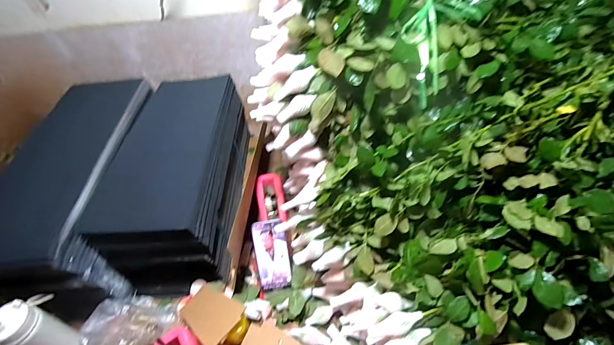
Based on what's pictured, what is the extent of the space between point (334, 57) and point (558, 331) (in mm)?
561

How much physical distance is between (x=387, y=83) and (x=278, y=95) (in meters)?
0.196

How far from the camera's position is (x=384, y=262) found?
630mm

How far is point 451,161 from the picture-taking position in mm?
602

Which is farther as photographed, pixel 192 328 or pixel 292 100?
pixel 192 328

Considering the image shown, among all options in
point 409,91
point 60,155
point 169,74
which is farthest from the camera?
point 169,74

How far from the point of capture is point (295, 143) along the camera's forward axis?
0.615 meters

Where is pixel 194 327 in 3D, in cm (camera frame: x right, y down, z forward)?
(-24.0, 33.1, 69.3)

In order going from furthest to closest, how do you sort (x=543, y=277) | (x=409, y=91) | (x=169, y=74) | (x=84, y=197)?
(x=169, y=74)
(x=84, y=197)
(x=409, y=91)
(x=543, y=277)

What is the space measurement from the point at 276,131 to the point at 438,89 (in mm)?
306

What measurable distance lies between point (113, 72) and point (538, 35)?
108.0 cm

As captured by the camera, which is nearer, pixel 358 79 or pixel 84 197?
pixel 358 79

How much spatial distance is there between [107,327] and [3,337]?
0.521 ft

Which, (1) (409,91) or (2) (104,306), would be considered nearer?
(1) (409,91)

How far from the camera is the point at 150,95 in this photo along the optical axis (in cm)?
95.1

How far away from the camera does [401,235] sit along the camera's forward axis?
62.4 centimetres

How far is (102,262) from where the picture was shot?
2.220 feet

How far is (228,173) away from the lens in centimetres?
85.7

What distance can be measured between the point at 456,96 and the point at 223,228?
581mm

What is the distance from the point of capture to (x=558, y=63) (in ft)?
2.106

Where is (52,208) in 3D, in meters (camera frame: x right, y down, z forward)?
(-0.616, 0.088, 0.787)

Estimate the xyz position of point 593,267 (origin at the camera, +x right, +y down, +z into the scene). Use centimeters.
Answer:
(45.5, 15.1, 51.7)

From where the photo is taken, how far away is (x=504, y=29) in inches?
25.04
